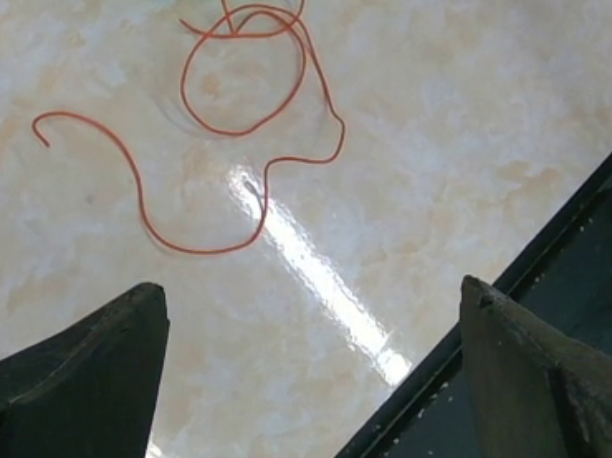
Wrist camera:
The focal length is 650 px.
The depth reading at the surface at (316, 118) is 40cm.
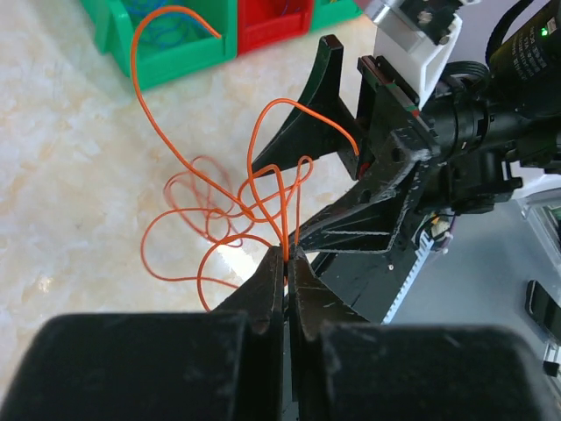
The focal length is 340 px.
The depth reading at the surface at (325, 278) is 42cm.
